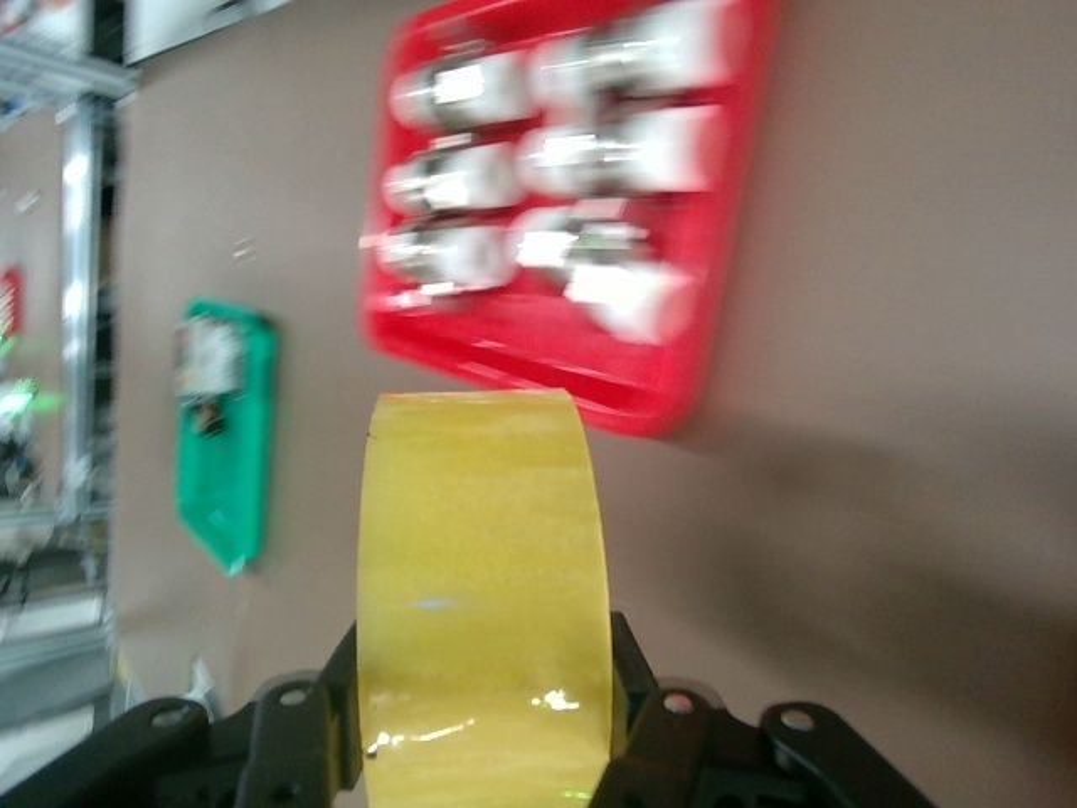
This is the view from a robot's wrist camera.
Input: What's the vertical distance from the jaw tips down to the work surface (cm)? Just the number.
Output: 20.8
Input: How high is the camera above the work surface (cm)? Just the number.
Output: 31.4
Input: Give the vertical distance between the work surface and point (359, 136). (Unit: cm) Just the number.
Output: 0.0
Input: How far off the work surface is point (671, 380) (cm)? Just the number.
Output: 2.9
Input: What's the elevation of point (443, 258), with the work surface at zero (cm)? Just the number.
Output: 4.8
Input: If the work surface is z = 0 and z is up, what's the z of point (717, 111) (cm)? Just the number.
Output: 3.1
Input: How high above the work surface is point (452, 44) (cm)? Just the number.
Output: 2.6
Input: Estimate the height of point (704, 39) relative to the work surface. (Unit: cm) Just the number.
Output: 3.5
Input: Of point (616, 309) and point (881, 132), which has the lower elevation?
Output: point (881, 132)
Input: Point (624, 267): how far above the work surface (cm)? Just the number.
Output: 4.3
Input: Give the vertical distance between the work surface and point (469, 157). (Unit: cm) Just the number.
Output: 4.5
